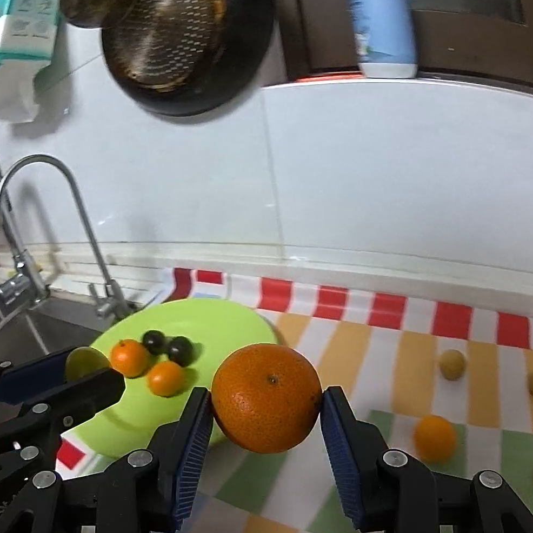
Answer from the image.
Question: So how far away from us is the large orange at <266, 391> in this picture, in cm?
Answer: 10.6

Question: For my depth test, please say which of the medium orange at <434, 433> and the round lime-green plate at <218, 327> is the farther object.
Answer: round lime-green plate

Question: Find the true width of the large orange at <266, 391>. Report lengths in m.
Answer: 0.038

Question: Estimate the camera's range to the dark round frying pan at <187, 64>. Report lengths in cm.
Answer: 25.6

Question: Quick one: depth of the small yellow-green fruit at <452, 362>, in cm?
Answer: 25.9

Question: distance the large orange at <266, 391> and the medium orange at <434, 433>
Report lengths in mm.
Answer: 163

